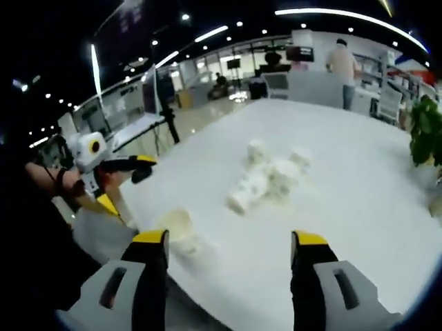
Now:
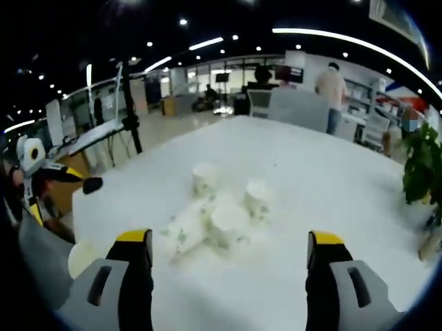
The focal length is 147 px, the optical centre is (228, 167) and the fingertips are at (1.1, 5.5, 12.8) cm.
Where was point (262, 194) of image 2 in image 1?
[305, 154]
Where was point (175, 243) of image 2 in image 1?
[250, 195]
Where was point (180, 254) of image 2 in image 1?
[251, 206]
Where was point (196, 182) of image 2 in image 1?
[251, 152]
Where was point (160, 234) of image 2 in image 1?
[239, 189]
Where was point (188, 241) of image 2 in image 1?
[258, 193]
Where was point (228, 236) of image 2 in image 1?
[289, 181]
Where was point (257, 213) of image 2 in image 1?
[302, 168]
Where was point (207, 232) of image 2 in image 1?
[270, 185]
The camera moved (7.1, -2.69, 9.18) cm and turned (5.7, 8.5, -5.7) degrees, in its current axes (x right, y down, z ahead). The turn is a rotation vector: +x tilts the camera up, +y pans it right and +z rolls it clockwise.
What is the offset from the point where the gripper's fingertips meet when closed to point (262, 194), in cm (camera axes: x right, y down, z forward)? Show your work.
Match in image 1: (305, 154)
Lens distortion: too large to triangulate
Depth by eye ≈ 22.7 cm
Right of the camera ≈ 5.5 cm
Down from the camera ≈ 4.3 cm
From the fingertips = (right, down, depth) - fingertips = (5.5, 4.3, 22.7) - (1.1, 5.5, 12.8) = (4.4, -1.2, 9.9) cm
Is that point where the fingertips would close? no
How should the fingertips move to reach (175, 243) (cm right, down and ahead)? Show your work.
Match in image 1: (250, 195)
Lens distortion: too large to triangulate
Depth by eye ≈ 18.4 cm
Right of the camera ≈ -7.8 cm
Down from the camera ≈ 11.1 cm
From the fingertips = (right, down, depth) - fingertips = (-7.8, 11.1, 18.4) - (1.1, 5.5, 12.8) = (-8.9, 5.6, 5.6) cm
Is that point where the fingertips would close? no
